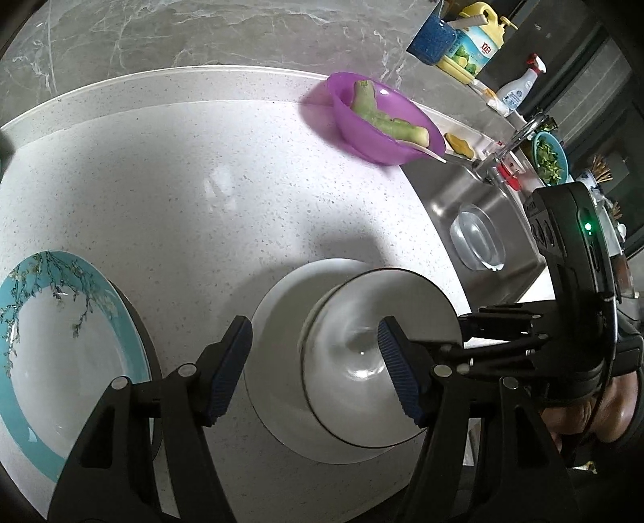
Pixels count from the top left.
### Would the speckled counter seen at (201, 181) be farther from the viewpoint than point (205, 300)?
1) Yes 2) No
1)

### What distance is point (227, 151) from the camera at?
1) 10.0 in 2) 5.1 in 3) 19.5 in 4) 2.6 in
1)

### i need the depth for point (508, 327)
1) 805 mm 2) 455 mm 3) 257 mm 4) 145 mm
4)

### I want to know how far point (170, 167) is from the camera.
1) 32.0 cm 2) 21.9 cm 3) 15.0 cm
2)

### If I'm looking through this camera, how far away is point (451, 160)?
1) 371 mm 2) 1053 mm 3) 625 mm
3)

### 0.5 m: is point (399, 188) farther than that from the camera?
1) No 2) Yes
1)

